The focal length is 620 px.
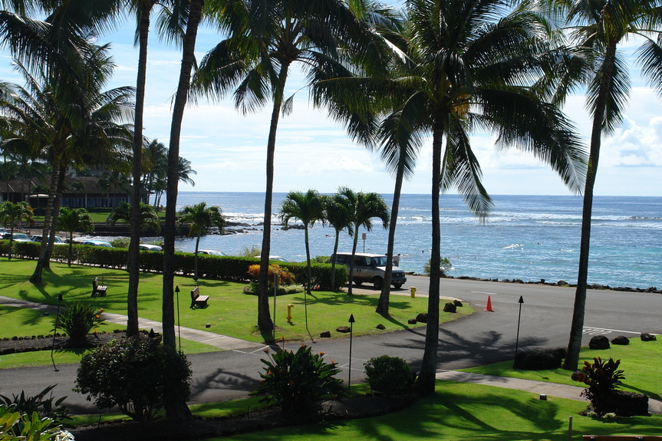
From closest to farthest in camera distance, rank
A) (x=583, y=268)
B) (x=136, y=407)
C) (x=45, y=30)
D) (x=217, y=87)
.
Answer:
(x=136, y=407), (x=45, y=30), (x=583, y=268), (x=217, y=87)

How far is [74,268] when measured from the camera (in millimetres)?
41989

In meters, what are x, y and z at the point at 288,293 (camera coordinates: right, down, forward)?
(-2.20, 3.76, 32.05)

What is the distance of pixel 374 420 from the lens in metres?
12.1

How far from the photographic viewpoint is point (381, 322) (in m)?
24.1

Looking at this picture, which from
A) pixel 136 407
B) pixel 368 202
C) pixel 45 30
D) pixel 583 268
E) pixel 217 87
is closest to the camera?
pixel 136 407

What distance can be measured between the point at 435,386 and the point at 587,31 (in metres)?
10.3

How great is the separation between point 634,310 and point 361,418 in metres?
20.2

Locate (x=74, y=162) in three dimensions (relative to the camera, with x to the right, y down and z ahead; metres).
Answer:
(-15.72, -3.56, 38.88)

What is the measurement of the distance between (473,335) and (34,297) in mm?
19231

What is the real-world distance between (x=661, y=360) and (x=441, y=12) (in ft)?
38.2

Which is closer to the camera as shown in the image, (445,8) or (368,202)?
(445,8)

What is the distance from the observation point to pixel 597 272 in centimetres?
6098

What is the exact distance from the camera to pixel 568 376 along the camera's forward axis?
16039 mm

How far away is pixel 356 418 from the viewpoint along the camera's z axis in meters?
12.2

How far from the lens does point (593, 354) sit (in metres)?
18.3

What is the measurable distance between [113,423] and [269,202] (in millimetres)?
11656

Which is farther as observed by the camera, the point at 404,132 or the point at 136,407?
the point at 404,132

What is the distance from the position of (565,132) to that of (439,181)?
3196mm

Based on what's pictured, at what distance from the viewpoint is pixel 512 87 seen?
14.7m

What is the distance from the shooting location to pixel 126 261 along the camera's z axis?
136ft

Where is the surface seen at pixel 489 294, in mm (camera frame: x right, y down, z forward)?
(8653, 4016, 33606)

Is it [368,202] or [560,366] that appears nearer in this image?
[560,366]
